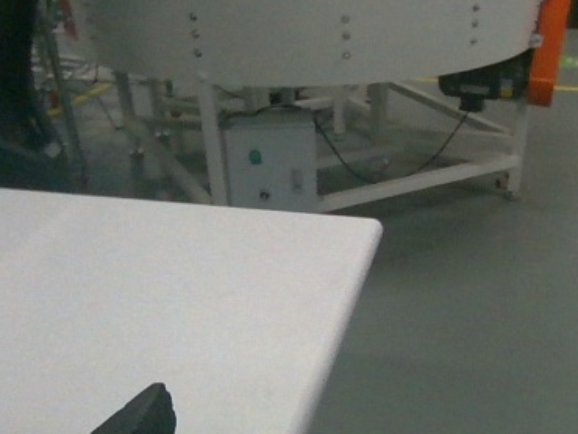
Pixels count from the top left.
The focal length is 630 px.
The white table at (102, 313) lies at roughly 583 millimeters from the camera.
Of point (60, 234) and point (246, 359), the one in front from the camera's view is point (246, 359).
Between point (541, 74) and point (155, 280), the one closer to the camera is point (155, 280).
The distance from the camera to point (206, 263) is 642 millimeters.
The camera sees point (63, 309) at a depth of 594 millimeters.
The camera sees point (255, 313) at a depth of 560 millimeters.
